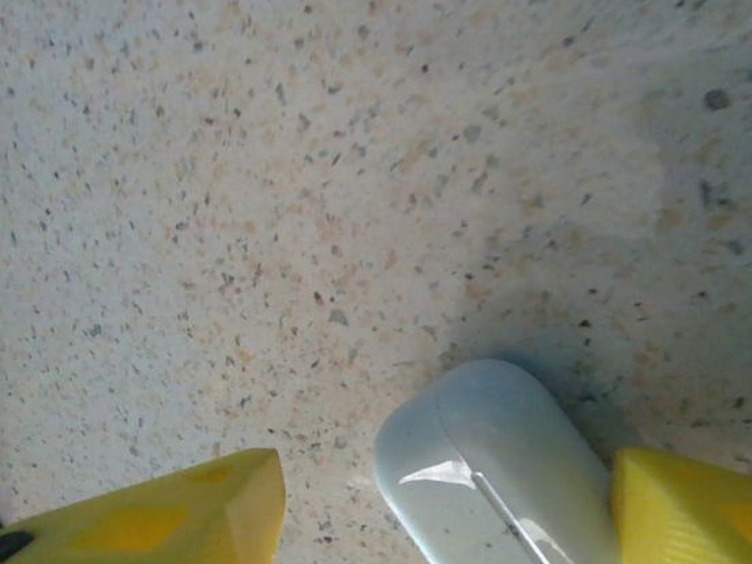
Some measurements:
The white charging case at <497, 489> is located 1.0 centimeters from the end effector's fingertips.
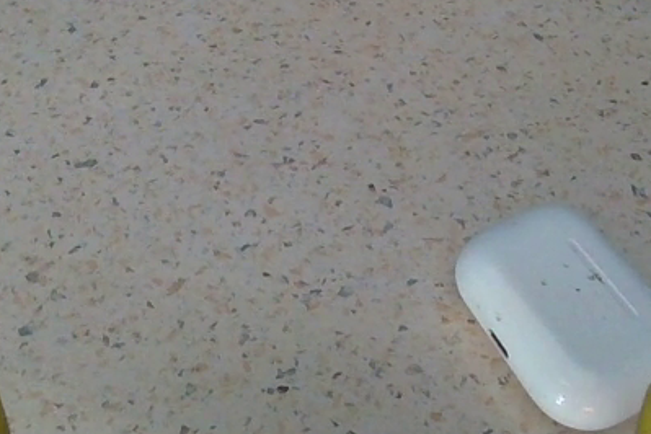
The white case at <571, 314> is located 9.2 centimeters from the end effector's fingertips.
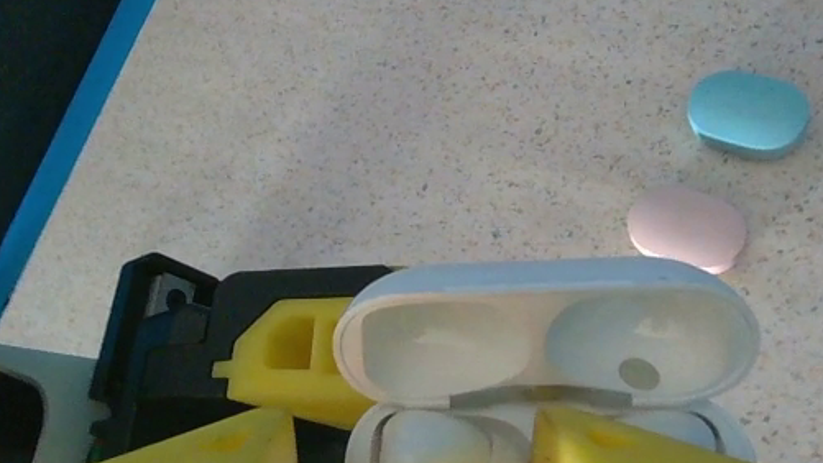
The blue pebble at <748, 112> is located 31.4 centimeters from the end effector's fingertips.
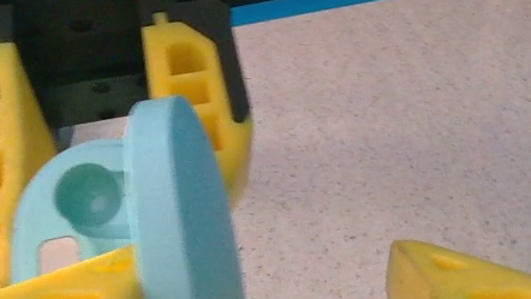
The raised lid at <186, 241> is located 2.6 centimeters from the end effector's fingertips.
